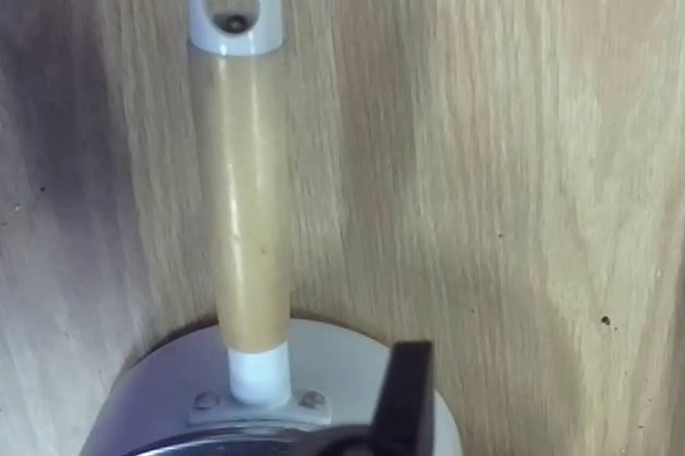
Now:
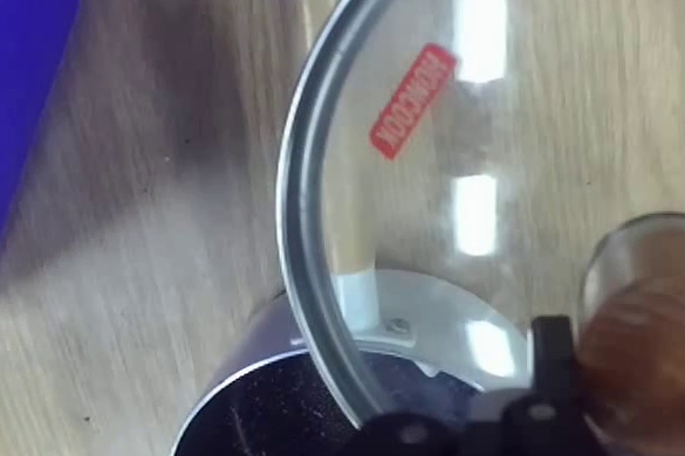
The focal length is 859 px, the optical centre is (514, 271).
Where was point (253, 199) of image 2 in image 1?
[125, 251]
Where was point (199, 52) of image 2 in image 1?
[55, 89]
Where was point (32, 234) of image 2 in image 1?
out of view
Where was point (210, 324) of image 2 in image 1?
[74, 385]
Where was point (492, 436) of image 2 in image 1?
on the gripper
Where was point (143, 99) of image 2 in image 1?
out of view
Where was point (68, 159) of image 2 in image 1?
out of view
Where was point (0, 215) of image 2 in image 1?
out of view
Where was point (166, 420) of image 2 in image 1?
out of view
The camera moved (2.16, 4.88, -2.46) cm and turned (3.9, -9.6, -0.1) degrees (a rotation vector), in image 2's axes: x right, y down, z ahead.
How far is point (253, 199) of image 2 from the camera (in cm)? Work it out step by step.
Match in image 1: (125, 251)
Lens distortion: small
Corrected for the turn = (125, 251) rotated by (-3.9, 9.6, 0.1) degrees = (287, 309)
Parallax in y = 309 - 199 = 110 px
Pixels from centre = 309 - 271 = 38 px
Depth = (focal length · move down - pixels from centre · move ahead) / parallax = (859 · 4.88 - 38 · (-2.46)) / 110 = (4191.92 - (-93.48)) / 110 = 4285.4 / 110 = 39.0 cm
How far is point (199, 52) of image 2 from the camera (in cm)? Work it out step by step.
Match in image 1: (55, 89)
Lens distortion: small
Corrected for the turn = (55, 89) rotated by (-3.9, 9.6, 0.1) degrees = (231, 159)
Parallax in y = 159 - 52 = 107 px
Pixels from centre = 159 - 271 = -112 px
Depth = (focal length · move down - pixels from centre · move ahead) / parallax = (859 · 4.88 - (-112) · (-2.46)) / 107 = (4191.92 - 275.52) / 107 = 3916.4 / 107 = 36.6 cm
